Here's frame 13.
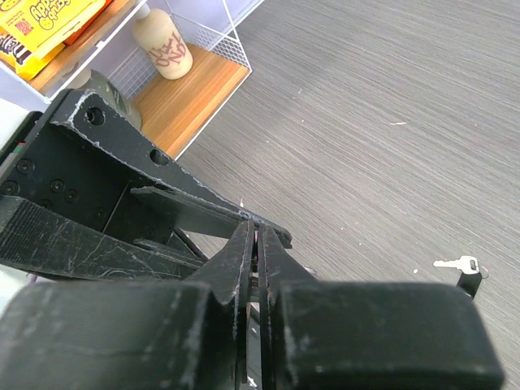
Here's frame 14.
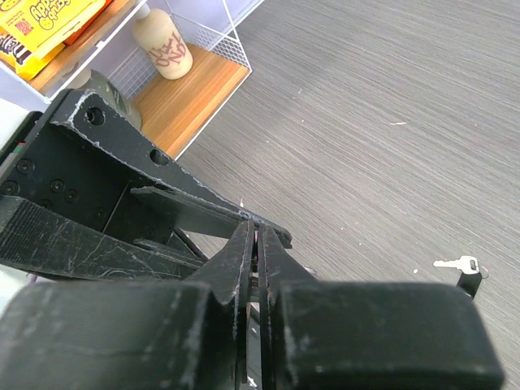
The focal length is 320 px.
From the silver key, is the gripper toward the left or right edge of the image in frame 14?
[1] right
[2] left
[2] left
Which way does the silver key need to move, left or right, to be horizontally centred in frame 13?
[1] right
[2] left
[2] left
